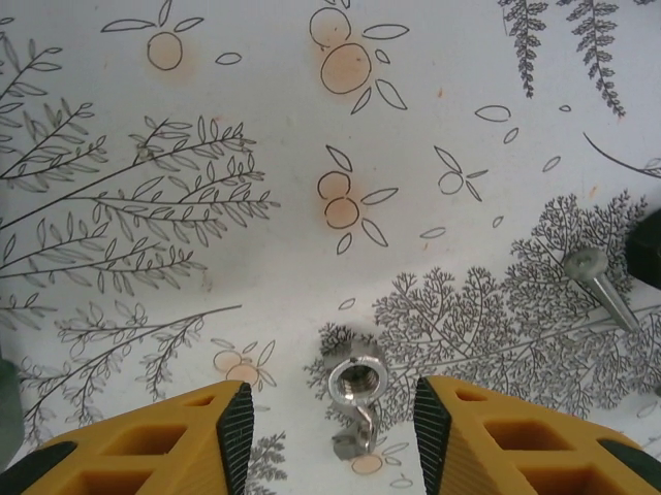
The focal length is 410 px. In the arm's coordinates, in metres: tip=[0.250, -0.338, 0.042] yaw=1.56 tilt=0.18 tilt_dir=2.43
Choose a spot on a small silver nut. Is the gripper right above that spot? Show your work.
Small silver nut: at (356, 375)
Going straight down, the gripper lands at: (320, 327)
Gap right in the picture ≈ 0.010 m
Gap up in the picture ≈ -0.014 m
Picture right, in the arm's axes = (cos(yaw), sin(yaw)) = (cos(1.56), sin(1.56)) = (0.011, 1.000)
Picture up, in the arm's axes = (-sin(yaw), cos(yaw)) = (-1.000, 0.011)
Move = gap right * picture right + gap up * picture up = 0.010 * (0.011, 1.000) + (-0.014) * (-1.000, 0.011) = (0.014, 0.010) m
Target = tip + move = (0.250, -0.338) + (0.014, 0.010) = (0.264, -0.328) m
Length of the move = sqrt(0.014^2 + 0.010^2) = 0.017 m
Lined up (within 0.02 m)? 0.017 < 0.02, so yes
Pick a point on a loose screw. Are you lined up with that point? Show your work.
Loose screw: at (599, 281)
Going straight down, the gripper lands at: (320, 327)
Gap right in the picture ≈ 0.084 m
Gap up in the picture ≈ 0.014 m
Picture right, in the arm's axes = (cos(yaw), sin(yaw)) = (cos(1.56), sin(1.56)) = (0.011, 1.000)
Picture up, in the arm's axes = (-sin(yaw), cos(yaw)) = (-1.000, 0.011)
Move = gap right * picture right + gap up * picture up = 0.084 * (0.011, 1.000) + 0.014 * (-1.000, 0.011) = (-0.013, 0.084) m
Target = tip + move = (0.250, -0.338) + (-0.013, 0.084) = (0.237, -0.254) m
Length of the move = sqrt((-0.013)^2 + 0.084^2) = 0.085 m
Lined up (within 0.02 m)? 0.085 >= 0.02, so no
